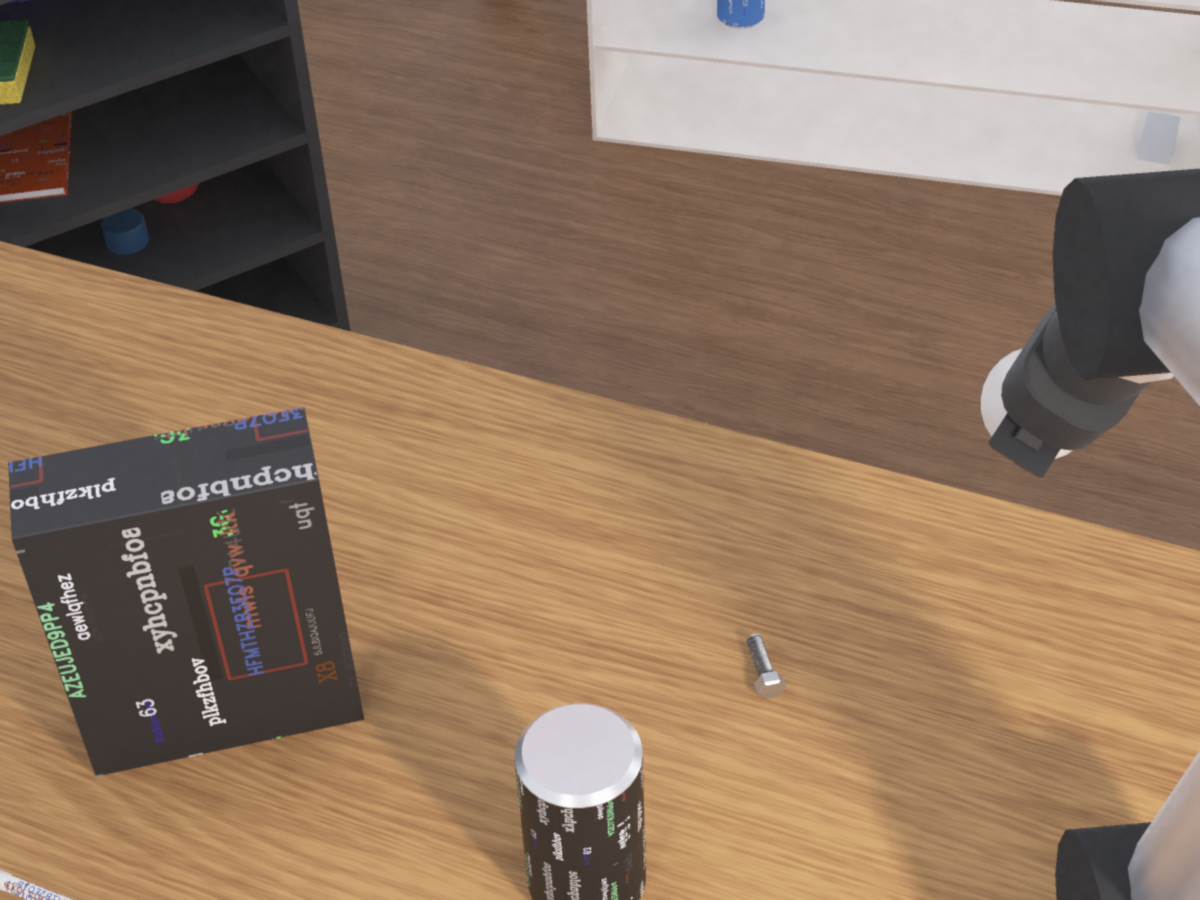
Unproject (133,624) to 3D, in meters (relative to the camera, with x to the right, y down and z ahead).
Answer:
(-0.255, 0.095, 1.095)

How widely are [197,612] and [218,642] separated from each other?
1.13 inches

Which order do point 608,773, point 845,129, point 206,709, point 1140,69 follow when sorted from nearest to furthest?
point 608,773 < point 206,709 < point 1140,69 < point 845,129

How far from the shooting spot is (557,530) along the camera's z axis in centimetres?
130.5

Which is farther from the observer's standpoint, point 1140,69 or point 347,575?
point 1140,69

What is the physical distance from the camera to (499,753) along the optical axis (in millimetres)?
1179

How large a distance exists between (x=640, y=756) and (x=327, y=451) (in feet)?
1.39

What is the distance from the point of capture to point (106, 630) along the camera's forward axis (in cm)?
109.4

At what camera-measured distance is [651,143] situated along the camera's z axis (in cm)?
283.4

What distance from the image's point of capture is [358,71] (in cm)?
299.7

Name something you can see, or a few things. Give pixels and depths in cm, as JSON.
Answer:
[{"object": "bolt", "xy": [764, 669], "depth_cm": 120.2}, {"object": "box", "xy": [187, 589], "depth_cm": 108.7}]

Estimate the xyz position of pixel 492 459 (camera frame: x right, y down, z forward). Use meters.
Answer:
(-0.073, 0.006, 1.353)

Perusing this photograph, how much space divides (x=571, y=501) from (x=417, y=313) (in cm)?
131.1

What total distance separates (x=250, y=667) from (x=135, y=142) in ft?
3.81

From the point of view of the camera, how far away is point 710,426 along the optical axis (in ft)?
4.49

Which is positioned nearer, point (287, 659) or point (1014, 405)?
point (1014, 405)

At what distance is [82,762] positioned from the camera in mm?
1184

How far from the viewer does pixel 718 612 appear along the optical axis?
4.103ft
